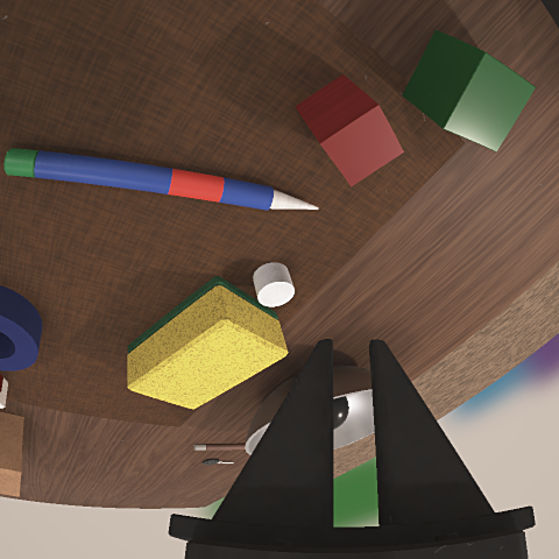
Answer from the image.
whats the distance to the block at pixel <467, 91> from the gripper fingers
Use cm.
~10.1cm.

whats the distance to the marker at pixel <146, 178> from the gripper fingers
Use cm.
~10.1cm.

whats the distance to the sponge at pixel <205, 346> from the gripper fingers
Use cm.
~10.0cm.

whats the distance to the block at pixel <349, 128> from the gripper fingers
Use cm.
~7.2cm.

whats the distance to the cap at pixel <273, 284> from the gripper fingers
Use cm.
~8.7cm.

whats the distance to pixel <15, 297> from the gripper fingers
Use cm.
~18.0cm.

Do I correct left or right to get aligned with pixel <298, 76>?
Left.

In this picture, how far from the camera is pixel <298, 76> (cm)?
~13.3cm.

